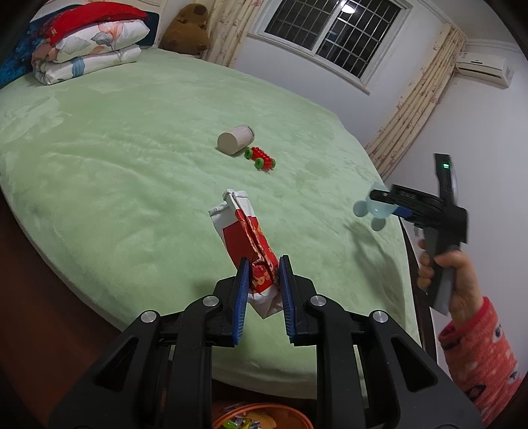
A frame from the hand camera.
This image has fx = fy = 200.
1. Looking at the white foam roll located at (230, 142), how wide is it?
0.04 meters.
